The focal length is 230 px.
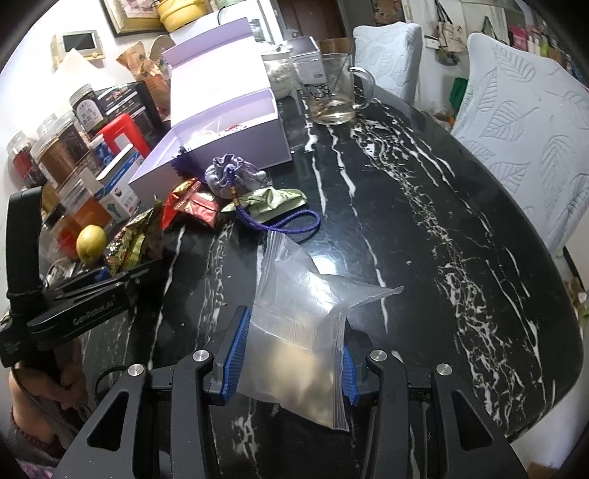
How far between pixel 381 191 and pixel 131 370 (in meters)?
0.221

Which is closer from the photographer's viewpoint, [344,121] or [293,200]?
[293,200]

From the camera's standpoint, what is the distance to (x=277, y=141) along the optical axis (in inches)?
9.57

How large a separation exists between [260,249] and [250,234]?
24mm

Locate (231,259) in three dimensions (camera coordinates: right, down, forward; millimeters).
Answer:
(-50, 7, 190)

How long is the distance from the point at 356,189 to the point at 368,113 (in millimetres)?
218

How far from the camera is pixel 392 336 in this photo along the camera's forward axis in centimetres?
12.0

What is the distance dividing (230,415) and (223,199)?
0.190 metres

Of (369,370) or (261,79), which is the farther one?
(261,79)

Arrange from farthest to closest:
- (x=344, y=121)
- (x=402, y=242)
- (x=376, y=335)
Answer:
(x=344, y=121) → (x=402, y=242) → (x=376, y=335)

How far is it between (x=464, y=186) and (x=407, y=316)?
15.6 centimetres

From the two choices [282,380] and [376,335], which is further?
[376,335]

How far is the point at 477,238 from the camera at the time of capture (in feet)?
0.453

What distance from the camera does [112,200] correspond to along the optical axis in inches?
10.76

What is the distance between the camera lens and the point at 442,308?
4.69 inches

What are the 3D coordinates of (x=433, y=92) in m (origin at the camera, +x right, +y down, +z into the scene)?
(1.289, -1.423, 1.343)

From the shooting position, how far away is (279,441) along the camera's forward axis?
0.097 metres

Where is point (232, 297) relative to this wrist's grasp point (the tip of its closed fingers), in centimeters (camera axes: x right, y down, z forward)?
(-4.5, -0.2, 3.7)

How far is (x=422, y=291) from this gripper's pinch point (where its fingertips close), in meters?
0.087

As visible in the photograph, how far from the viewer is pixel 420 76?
1264mm

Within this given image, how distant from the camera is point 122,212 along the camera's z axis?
0.295 m

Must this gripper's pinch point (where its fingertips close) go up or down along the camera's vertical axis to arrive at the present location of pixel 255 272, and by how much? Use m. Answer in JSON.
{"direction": "up", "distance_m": 0.020}

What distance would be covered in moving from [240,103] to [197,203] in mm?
290

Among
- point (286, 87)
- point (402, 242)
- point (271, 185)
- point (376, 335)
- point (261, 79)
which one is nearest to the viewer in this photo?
point (376, 335)

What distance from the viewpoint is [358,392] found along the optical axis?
62 mm

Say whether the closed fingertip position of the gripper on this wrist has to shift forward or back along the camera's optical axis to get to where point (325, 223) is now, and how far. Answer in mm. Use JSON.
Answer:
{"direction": "forward", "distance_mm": 58}

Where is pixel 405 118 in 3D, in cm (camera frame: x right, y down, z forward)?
(18.6, -21.5, 28.5)
